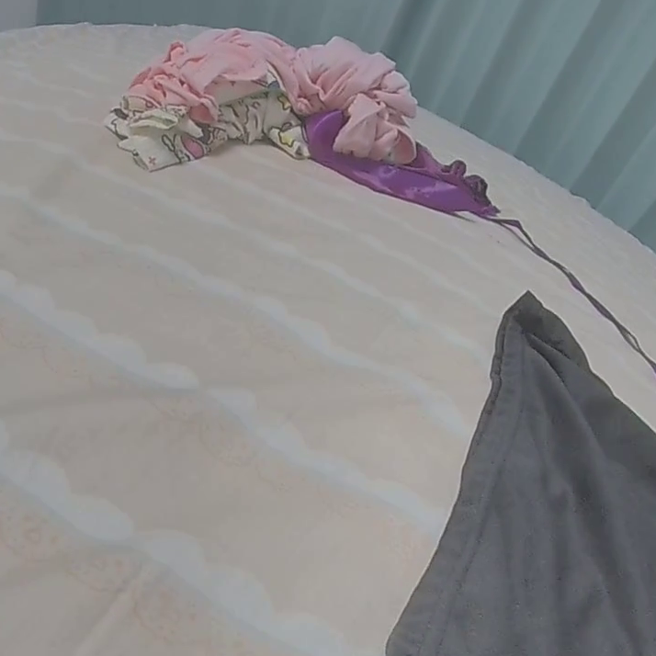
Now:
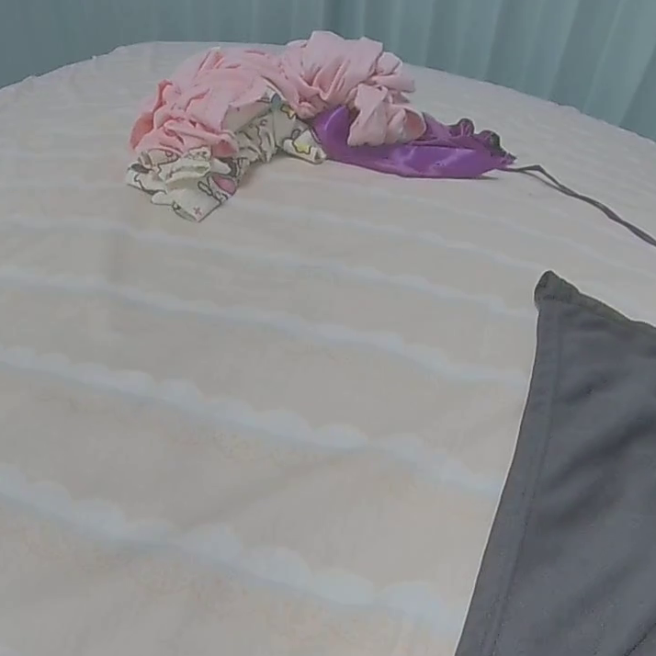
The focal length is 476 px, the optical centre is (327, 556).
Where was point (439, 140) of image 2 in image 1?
[426, 170]
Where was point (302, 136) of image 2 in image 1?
[291, 130]
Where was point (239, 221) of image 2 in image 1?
[188, 180]
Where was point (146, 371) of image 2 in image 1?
[16, 275]
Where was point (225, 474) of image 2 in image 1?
[34, 380]
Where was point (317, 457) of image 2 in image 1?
[136, 387]
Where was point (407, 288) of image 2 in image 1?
[320, 272]
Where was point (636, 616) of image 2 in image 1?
[448, 646]
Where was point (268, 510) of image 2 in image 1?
[57, 422]
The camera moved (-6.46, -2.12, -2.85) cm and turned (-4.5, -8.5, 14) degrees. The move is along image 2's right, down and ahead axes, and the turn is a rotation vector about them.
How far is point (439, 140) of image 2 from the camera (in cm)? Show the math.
Same point in image 1: (426, 170)
Lens distortion: too large to triangulate
Estimated depth ≈ 40.8 cm
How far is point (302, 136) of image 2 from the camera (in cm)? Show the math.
Same point in image 1: (291, 130)
Lens distortion: too large to triangulate
Estimated depth ≈ 39.3 cm
